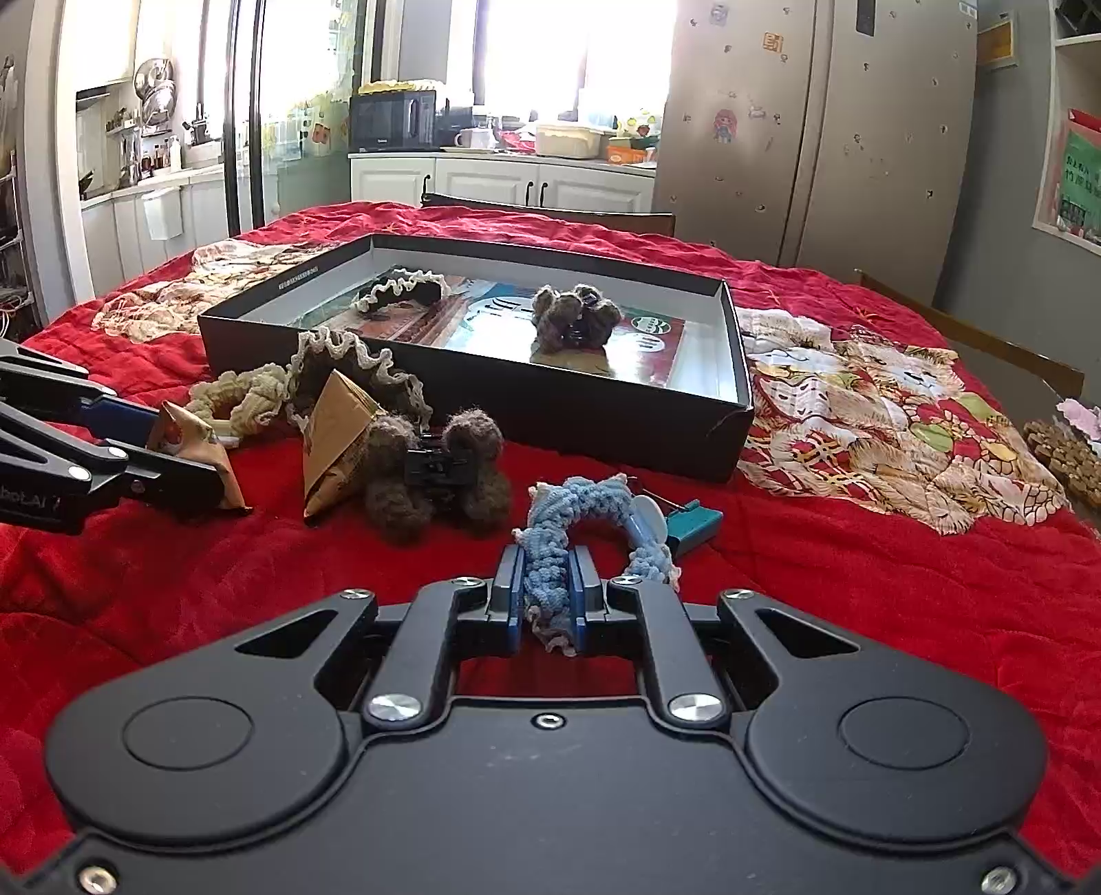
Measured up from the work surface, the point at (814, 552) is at 0.000 meters.
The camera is 0.141 meters above the work surface.
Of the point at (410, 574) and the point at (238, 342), the point at (410, 574) is lower.
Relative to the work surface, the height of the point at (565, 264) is 0.025 meters.
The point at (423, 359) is 0.032 meters above the work surface.
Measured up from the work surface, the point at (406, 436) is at 0.034 meters.
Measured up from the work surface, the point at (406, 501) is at 0.015 meters.
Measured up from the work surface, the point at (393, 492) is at 0.017 meters.
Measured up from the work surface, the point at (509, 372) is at 0.034 meters.
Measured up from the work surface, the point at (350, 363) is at 0.031 meters.
